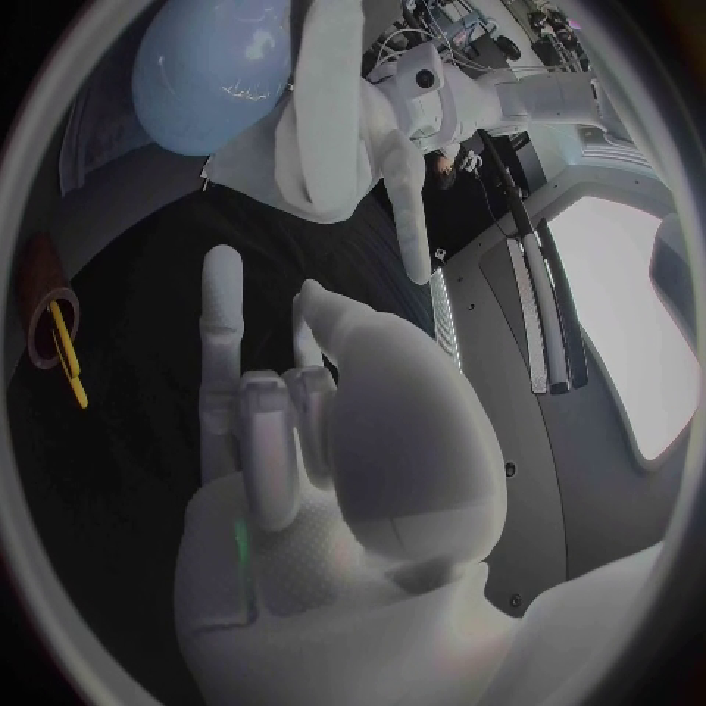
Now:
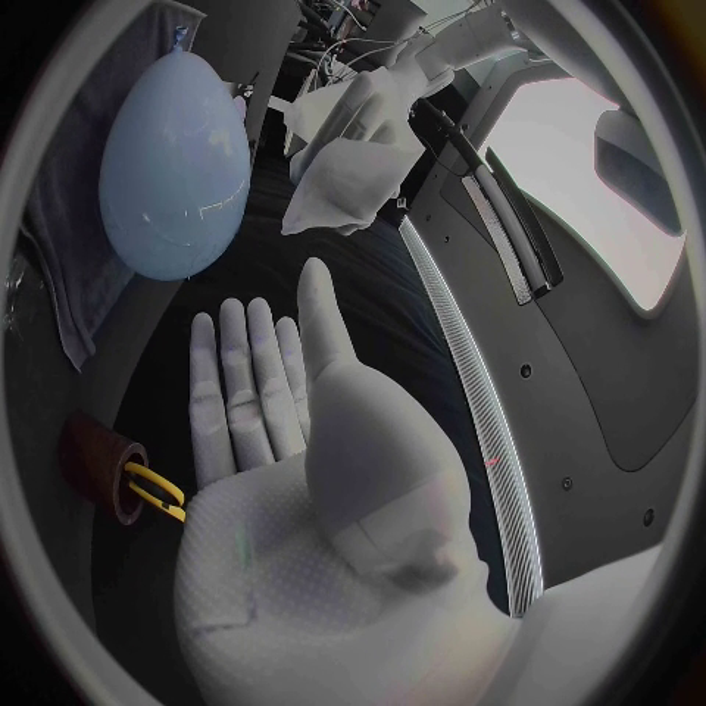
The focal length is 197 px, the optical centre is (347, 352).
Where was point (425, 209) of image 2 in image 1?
[460, 270]
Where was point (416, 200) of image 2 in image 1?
[455, 258]
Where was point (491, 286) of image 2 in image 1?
[501, 372]
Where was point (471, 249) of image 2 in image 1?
[492, 327]
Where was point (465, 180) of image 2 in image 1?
[511, 243]
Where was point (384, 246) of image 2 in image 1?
[411, 286]
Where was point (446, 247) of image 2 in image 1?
[468, 315]
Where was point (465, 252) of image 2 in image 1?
[485, 328]
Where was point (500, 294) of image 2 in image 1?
[507, 384]
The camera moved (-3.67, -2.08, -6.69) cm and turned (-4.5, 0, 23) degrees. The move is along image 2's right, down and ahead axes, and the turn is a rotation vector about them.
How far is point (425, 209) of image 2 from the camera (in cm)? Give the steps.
In image 1: (460, 270)
Lens distortion: too large to triangulate
Depth by eye ≈ 219.2 cm
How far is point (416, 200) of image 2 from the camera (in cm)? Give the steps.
In image 1: (455, 258)
Lens distortion: too large to triangulate
Depth by eye ≈ 238.4 cm
